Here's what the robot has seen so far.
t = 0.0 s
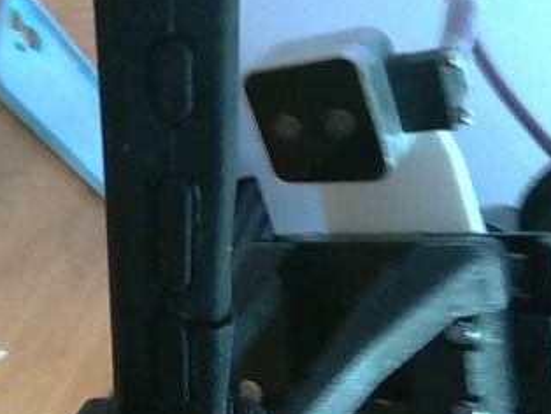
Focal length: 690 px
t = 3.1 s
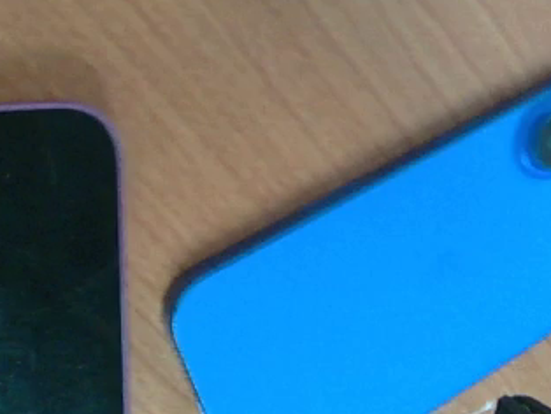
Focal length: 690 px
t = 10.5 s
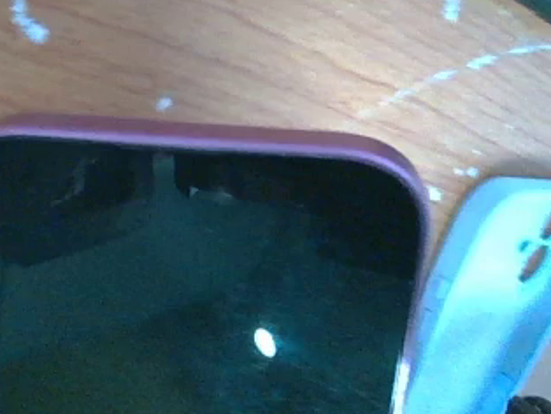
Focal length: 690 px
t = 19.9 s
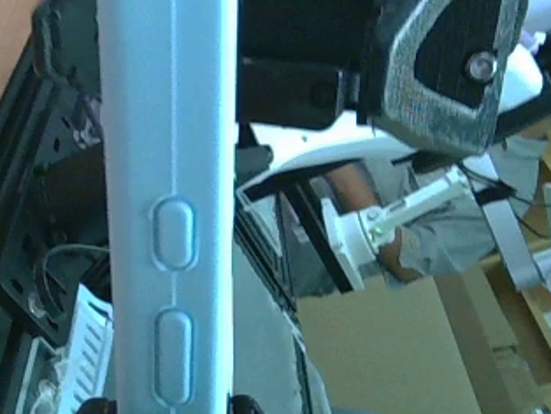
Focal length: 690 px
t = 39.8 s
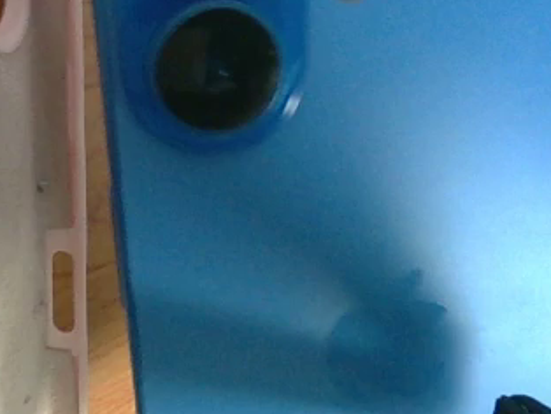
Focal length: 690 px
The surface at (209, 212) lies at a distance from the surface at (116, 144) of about 1.5 cm.
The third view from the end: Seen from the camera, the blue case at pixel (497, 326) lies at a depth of 27.6 cm.
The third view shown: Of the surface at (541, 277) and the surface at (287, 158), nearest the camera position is the surface at (287, 158).
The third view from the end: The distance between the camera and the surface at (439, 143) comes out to 19.8 cm.
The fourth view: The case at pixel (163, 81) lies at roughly 6.2 cm from the camera.
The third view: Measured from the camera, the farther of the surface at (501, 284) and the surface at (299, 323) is the surface at (501, 284).
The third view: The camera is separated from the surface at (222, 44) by 13.7 cm.
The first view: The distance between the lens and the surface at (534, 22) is 66.6 cm.
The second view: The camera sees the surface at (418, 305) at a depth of 19.2 cm.
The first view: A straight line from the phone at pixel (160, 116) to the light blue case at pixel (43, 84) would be 37.3 cm long.
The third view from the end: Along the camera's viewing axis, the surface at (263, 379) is 11.8 cm out.
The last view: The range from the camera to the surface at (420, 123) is 9.0 cm.
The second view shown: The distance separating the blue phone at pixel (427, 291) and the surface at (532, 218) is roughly 3.9 cm.
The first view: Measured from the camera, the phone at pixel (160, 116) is 5.6 cm away.
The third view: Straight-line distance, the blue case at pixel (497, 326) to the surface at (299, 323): 18.3 cm.
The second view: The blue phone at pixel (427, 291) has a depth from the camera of 19.3 cm.
